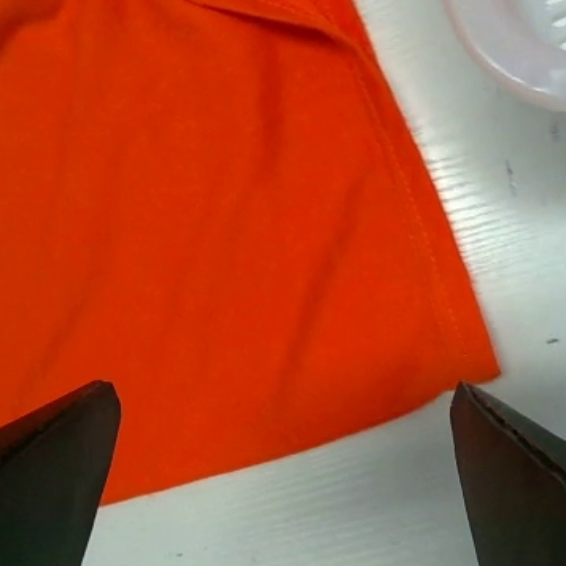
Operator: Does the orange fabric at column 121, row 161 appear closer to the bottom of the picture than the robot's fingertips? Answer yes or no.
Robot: No.
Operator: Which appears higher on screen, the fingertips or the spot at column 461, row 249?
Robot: The spot at column 461, row 249.
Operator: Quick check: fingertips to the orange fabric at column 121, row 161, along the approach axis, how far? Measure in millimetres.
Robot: Approximately 162 millimetres.
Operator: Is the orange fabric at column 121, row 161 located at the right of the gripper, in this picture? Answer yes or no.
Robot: No.
